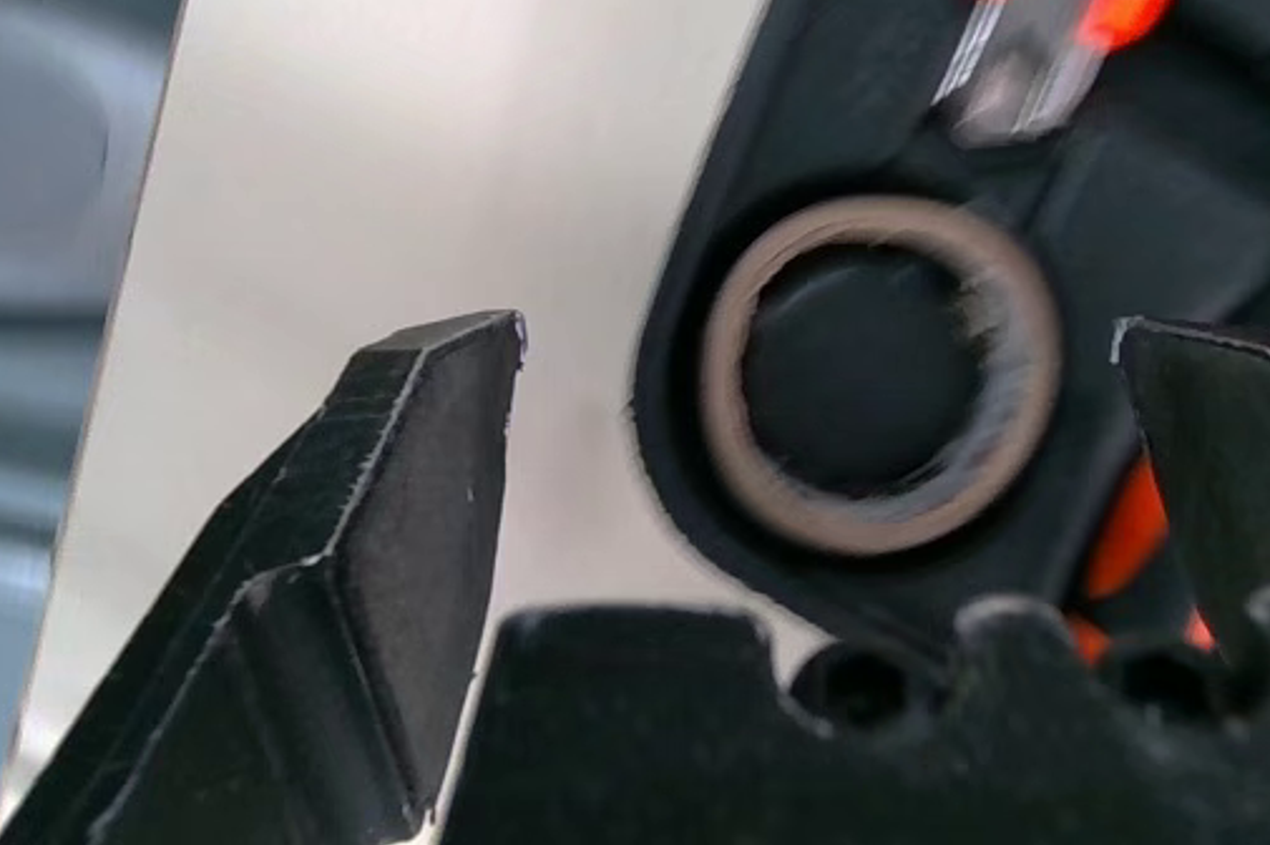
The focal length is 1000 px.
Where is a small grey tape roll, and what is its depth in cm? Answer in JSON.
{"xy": [878, 373], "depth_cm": 13.1}
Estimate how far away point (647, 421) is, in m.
0.121
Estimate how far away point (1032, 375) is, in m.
0.128
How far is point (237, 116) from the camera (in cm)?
14.3
